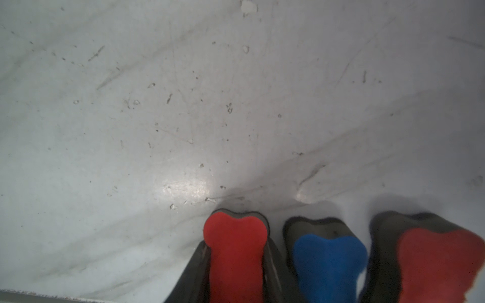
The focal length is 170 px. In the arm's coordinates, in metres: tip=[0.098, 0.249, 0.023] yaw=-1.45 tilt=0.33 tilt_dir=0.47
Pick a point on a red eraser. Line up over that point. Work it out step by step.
Red eraser: at (235, 230)
Where the gripper would land: (237, 248)
Error right in the image ≈ 0.000 m
Error up in the image ≈ 0.014 m
Image right, in the arm's axes = (cos(yaw), sin(yaw)) = (cos(-1.45), sin(-1.45)) = (0.121, -0.993)
Image up, in the arm's axes = (-sin(yaw), cos(yaw)) = (0.993, 0.121)
Move = error right × image right + error up × image up = 0.000 × (0.121, -0.993) + 0.014 × (0.993, 0.121) = (0.014, 0.002) m
Goal = tip + move = (0.098, 0.249) + (0.014, 0.002) = (0.112, 0.251) m
Length of the move = √(0.014² + 0.002²) = 0.014 m
Lined up to begin with (within 0.02 m)? 0.014 < 0.02, so yes
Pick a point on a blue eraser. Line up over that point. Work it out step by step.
Blue eraser: at (327, 256)
Where the gripper would land: (237, 248)
Error right in the image ≈ 0.046 m
Error up in the image ≈ 0.005 m, ignoring height (the point only appears below the landing spot because of the viewpoint)
Image right, in the arm's axes = (cos(yaw), sin(yaw)) = (cos(-1.45), sin(-1.45)) = (0.121, -0.993)
Image up, in the arm's axes = (-sin(yaw), cos(yaw)) = (0.993, 0.121)
Move = error right × image right + error up × image up = 0.046 × (0.121, -0.993) + 0.005 × (0.993, 0.121) = (0.011, -0.045) m
Goal = tip + move = (0.098, 0.249) + (0.011, -0.045) = (0.109, 0.204) m
Length of the move = √(0.011² + (-0.045)²) = 0.046 m
Lined up to begin with (within 0.02 m)? 0.046 ≥ 0.02, so no
